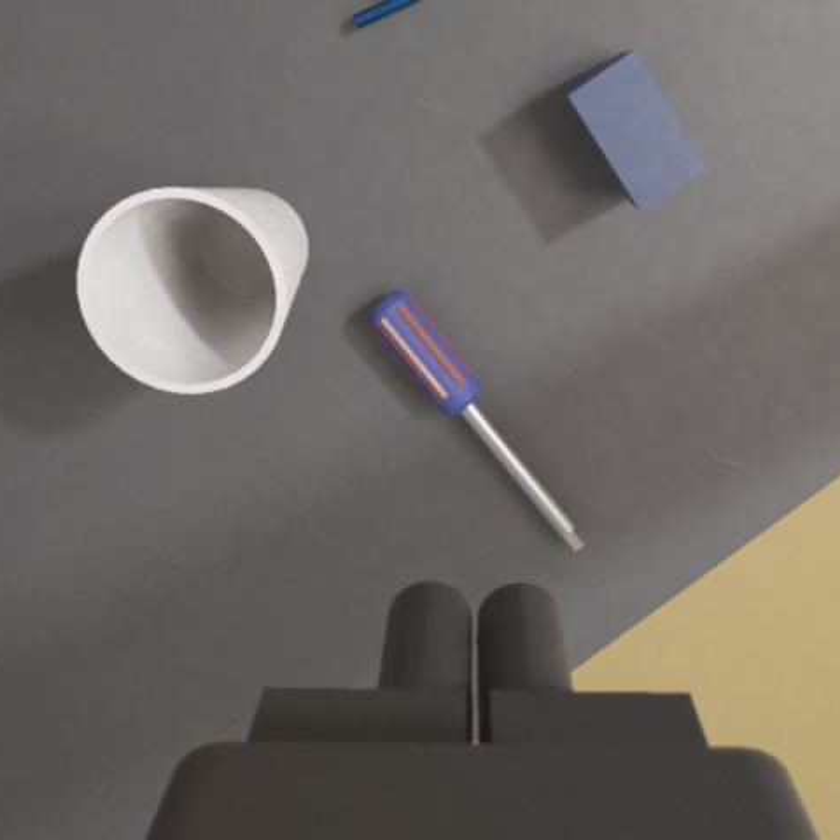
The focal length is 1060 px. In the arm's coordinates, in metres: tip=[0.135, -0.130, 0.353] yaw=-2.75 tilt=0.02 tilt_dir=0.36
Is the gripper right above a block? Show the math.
Block: pixel (634, 130)
Spot straight below the gripper: (487, 267)
Offset right in the picture ~ 0.053 m
Offset up in the picture ~ 0.060 m
Picture right, in the arm's axes = (cos(yaw), sin(yaw)) = (cos(-2.75), sin(-2.75)) = (-0.924, -0.382)
Picture up, in the arm's axes = (-sin(yaw), cos(yaw)) = (0.382, -0.924)
Move = offset right * picture right + offset up * picture up = 0.053 * (-0.924, -0.382) + 0.060 * (0.382, -0.924) = (-0.026, -0.076) m
Goal = tip + move = (0.135, -0.130) + (-0.026, -0.076) = (0.109, -0.206) m
Distance to move = sqrt((-0.026)**2 + (-0.076)**2) = 0.080 m
Lined up (within 0.02 m)? 0.080 >= 0.02, so no
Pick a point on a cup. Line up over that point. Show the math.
Cup: pixel (191, 284)
Spot straight below the gripper: (487, 267)
Offset right in the picture ~ -0.120 m
Offset up in the picture ~ -0.005 m
Picture right, in the arm's axes = (cos(yaw), sin(yaw)) = (cos(-2.75), sin(-2.75)) = (-0.924, -0.382)
Picture up, in the arm's axes = (-sin(yaw), cos(yaw)) = (0.382, -0.924)
Move = offset right * picture right + offset up * picture up = -0.120 * (-0.924, -0.382) + (-0.005) * (0.382, -0.924) = (0.109, 0.050) m
Goal = tip + move = (0.135, -0.130) + (0.109, 0.050) = (0.244, -0.080) m
Distance to move = sqrt(0.109**2 + 0.050**2) = 0.120 m
Lined up already (within 0.02 m)? 0.120 >= 0.02, so no
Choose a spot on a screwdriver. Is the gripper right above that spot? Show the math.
Screwdriver: pixel (459, 398)
Spot straight below the gripper: (487, 267)
Offset right in the picture ~ -0.011 m
Offset up in the picture ~ -0.052 m
Picture right, in the arm's axes = (cos(yaw), sin(yaw)) = (cos(-2.75), sin(-2.75)) = (-0.924, -0.382)
Picture up, in the arm's axes = (-sin(yaw), cos(yaw)) = (0.382, -0.924)
Move = offset right * picture right + offset up * picture up = -0.011 * (-0.924, -0.382) + (-0.052) * (0.382, -0.924) = (-0.010, 0.052) m
Goal = tip + move = (0.135, -0.130) + (-0.010, 0.052) = (0.125, -0.078) m
Distance to move = sqrt((-0.010)**2 + 0.052**2) = 0.053 m
Lined up (within 0.02 m)? 0.053 >= 0.02, so no
